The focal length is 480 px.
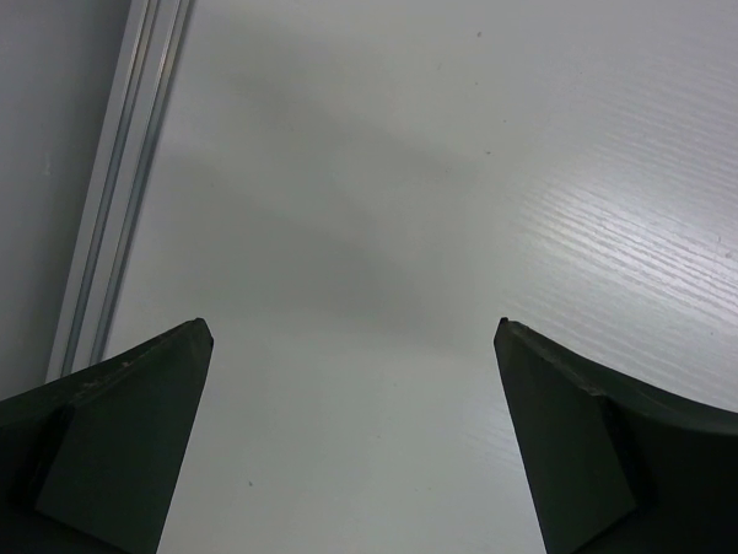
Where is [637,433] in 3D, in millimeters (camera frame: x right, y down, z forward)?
(39, 23, 70)

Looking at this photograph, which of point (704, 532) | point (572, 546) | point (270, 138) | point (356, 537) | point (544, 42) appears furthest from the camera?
point (356, 537)

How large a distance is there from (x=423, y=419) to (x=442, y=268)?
83 mm

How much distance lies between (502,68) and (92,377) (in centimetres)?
20.1

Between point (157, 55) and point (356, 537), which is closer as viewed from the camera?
point (157, 55)

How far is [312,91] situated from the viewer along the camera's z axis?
233mm

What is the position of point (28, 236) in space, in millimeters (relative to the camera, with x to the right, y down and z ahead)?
(-239, -28, 336)

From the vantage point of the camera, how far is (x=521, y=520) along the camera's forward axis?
258 mm

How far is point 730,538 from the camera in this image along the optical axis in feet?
0.19

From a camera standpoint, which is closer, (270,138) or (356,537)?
(270,138)

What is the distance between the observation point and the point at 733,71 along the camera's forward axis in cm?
19.8

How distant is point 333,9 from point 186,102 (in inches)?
3.49

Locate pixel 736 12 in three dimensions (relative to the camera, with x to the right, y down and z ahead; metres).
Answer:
(0.151, -0.108, 0.194)

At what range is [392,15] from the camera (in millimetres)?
219

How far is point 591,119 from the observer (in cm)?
21.2

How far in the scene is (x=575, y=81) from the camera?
21.0 cm

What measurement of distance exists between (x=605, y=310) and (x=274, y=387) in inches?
6.99

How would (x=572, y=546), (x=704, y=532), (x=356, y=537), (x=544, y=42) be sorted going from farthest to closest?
(x=356, y=537) → (x=544, y=42) → (x=572, y=546) → (x=704, y=532)

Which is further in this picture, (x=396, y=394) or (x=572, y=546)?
(x=396, y=394)

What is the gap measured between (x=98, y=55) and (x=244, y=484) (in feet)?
0.94

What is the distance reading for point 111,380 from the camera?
9.6 cm

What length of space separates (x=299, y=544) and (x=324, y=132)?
239mm

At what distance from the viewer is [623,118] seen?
0.21 metres
